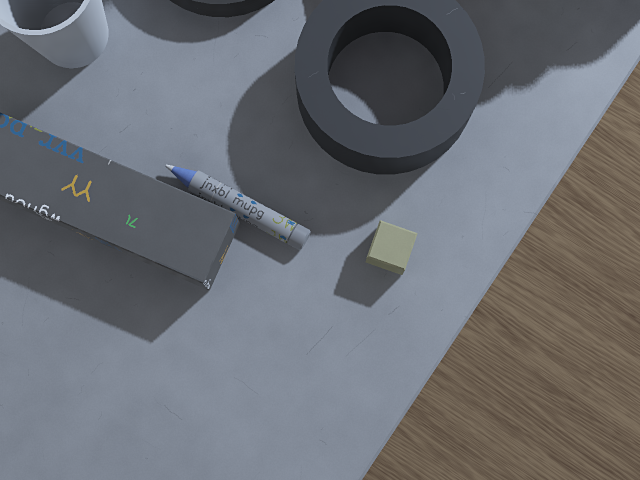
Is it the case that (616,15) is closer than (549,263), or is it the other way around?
(616,15)

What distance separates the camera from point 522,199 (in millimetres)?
707

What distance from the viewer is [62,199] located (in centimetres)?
67.0

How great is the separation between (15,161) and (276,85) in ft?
0.565

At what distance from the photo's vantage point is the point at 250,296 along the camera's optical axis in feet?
2.292

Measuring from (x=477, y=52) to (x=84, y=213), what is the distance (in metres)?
0.258

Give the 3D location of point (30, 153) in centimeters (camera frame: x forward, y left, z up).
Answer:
(67.4, 17.7, 5.3)

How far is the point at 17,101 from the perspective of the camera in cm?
71.9

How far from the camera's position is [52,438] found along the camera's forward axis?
68.5 cm

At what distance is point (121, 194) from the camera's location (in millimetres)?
670

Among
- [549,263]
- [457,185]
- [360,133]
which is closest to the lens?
[360,133]

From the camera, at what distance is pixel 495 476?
1.521 m

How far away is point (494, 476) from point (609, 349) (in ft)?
0.787

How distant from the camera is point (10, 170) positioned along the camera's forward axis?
0.673 meters

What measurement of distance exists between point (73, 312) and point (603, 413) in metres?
1.019

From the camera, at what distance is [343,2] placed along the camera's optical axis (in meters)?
0.678

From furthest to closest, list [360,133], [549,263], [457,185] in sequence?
[549,263] > [457,185] > [360,133]

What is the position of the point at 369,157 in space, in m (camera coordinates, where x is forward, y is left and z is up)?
(0.668, -0.030, 0.050)

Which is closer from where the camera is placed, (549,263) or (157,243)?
(157,243)

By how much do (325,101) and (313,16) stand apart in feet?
0.178

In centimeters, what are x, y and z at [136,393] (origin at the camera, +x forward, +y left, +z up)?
(68.9, 11.4, -9.6)

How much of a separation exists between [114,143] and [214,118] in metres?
0.066
